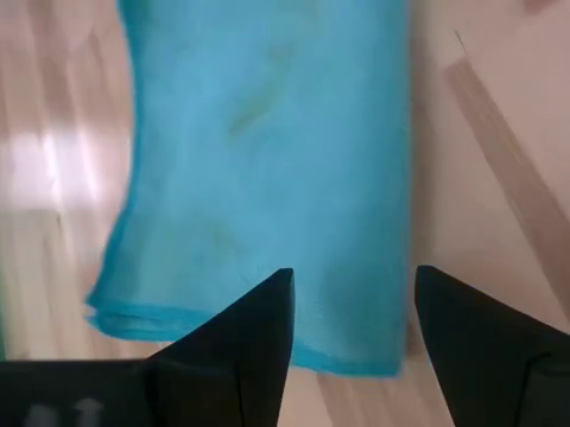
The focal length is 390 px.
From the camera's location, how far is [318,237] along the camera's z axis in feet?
0.486

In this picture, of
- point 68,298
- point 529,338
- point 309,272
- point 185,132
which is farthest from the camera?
point 68,298

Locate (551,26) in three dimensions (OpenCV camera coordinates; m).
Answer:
(0.080, -0.056, 0.108)

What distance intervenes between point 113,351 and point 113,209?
87 mm

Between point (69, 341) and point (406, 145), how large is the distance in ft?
0.868

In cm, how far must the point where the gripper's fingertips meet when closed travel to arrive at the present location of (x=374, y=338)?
3.7

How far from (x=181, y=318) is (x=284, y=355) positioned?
0.118 meters

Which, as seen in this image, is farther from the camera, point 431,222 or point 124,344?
point 124,344

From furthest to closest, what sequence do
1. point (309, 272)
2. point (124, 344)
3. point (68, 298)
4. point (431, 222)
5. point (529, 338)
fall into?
1. point (68, 298)
2. point (124, 344)
3. point (309, 272)
4. point (431, 222)
5. point (529, 338)

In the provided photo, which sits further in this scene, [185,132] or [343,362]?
[185,132]

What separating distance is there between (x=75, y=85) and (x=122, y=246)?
0.462ft

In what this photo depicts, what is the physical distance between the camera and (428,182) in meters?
0.128

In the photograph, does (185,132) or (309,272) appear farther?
(185,132)

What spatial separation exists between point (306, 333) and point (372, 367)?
0.093 ft

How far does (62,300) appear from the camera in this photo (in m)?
0.285

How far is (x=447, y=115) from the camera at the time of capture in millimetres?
125

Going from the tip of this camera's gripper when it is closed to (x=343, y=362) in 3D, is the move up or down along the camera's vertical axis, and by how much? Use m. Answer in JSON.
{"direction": "down", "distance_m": 0.035}

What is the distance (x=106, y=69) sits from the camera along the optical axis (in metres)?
0.263

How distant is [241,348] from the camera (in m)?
0.063

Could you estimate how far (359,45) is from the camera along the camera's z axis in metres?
0.142

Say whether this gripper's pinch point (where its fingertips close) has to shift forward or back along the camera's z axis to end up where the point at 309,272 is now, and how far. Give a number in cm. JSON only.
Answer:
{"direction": "forward", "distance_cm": 4.2}

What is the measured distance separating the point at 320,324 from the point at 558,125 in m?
0.104

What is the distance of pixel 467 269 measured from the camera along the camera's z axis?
119 mm

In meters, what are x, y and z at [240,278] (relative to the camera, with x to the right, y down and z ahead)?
(-0.019, 0.028, 0.171)

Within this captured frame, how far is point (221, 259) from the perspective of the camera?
17.9 centimetres

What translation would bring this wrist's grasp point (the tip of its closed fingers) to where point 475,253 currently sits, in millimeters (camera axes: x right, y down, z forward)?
(41, -8, 9)

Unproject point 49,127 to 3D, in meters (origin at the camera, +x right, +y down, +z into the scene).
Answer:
(-0.182, -0.067, 0.313)
